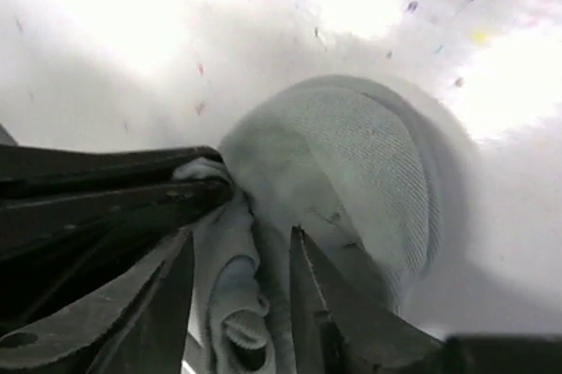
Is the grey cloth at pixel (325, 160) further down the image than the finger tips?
no
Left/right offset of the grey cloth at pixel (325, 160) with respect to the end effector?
right 0.02 metres
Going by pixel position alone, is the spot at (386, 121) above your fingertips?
yes
